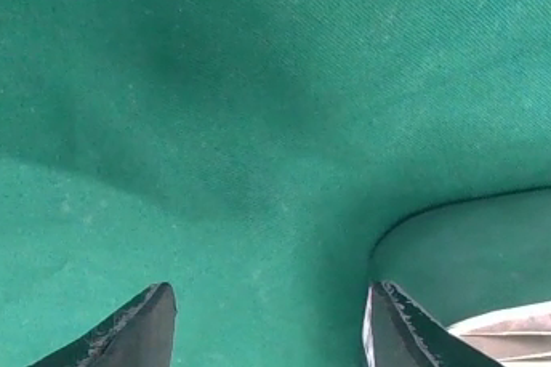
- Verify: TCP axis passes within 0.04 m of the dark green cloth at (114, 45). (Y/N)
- N
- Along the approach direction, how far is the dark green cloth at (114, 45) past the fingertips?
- 33 mm
